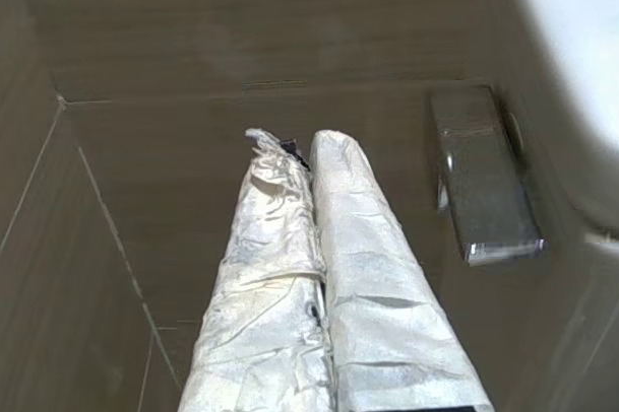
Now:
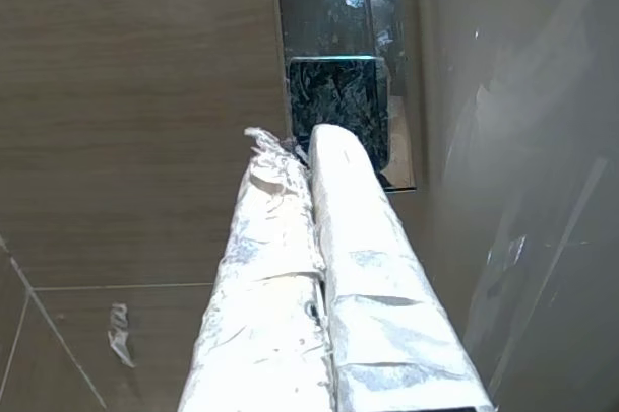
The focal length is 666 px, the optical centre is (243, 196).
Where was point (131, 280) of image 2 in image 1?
hidden
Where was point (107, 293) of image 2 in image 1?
hidden
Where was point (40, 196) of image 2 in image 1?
[178, 259]
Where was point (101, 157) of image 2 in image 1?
hidden
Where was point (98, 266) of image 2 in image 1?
hidden
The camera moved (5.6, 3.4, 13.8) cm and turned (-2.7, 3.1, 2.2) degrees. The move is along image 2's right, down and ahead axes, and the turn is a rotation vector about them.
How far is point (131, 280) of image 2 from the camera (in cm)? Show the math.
In image 1: hidden, so can't triangulate
Estimated depth ≈ 58.0 cm
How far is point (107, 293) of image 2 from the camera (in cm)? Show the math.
In image 1: hidden, so can't triangulate
Estimated depth ≈ 59.3 cm
